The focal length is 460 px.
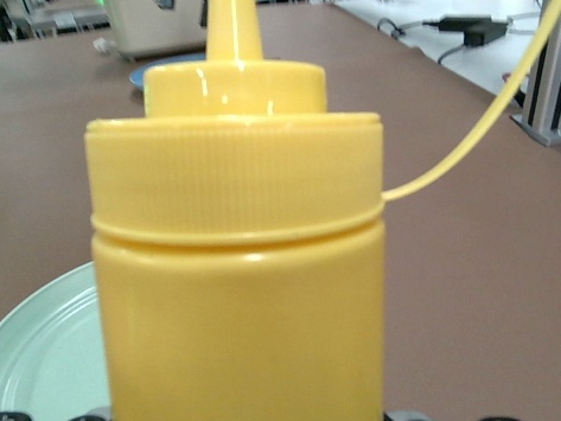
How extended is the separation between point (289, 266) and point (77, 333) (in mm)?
325

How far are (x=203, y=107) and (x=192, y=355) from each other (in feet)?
0.135

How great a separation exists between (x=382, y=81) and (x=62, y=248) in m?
0.567

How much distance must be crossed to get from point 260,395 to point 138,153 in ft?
0.144

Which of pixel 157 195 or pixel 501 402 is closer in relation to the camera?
pixel 157 195

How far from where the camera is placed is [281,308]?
7.3 cm

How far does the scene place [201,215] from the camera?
2.81 inches

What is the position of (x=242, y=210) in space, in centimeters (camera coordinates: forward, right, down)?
(7.1, -0.6, 0.0)

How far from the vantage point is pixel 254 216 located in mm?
71

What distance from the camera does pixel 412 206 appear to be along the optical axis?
45.2 centimetres

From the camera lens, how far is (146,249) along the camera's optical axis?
7.5cm

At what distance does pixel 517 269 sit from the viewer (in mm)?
359

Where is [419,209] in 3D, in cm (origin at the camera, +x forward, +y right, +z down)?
(44.6, 13.6, -0.1)

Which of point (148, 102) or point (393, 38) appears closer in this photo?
point (148, 102)

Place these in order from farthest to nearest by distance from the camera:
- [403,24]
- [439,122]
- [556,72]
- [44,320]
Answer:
1. [403,24]
2. [439,122]
3. [556,72]
4. [44,320]

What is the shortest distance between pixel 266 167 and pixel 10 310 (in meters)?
0.403

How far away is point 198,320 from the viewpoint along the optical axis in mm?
73

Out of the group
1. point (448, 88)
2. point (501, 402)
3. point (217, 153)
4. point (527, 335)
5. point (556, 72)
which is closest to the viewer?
point (217, 153)

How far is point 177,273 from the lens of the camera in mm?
72

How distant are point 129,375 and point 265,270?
3.3 cm

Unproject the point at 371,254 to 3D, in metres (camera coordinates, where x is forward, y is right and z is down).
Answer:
(0.082, 0.017, 0.008)

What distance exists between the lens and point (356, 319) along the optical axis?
81 millimetres

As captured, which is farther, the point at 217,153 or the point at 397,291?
the point at 397,291
